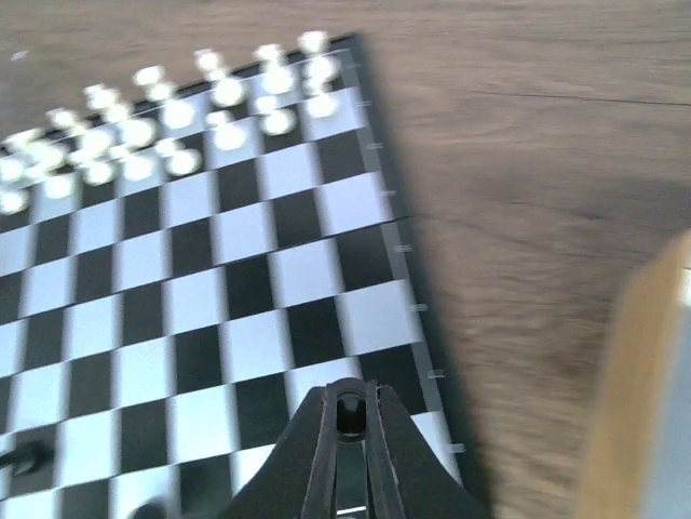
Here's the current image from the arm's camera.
Checking: how far is the spot at (48, 434) from my camera right now? Use inches. No need to be exact. Leave out the unit. -> 9
Is the spot at (408, 53) located more distant from the camera compared to the spot at (32, 407)? -> Yes.
Distance of the spot at (408, 53) relative to the spot at (402, 256)? Use inches. No need to be exact. Leave out the unit. -> 6
What's the range from the camera to the spot at (532, 30)? Use inches. No need to be exact. Leave out the unit. -> 10
the depth at the spot at (402, 256)? Use inches. No need to be exact. Leave out the unit. -> 8
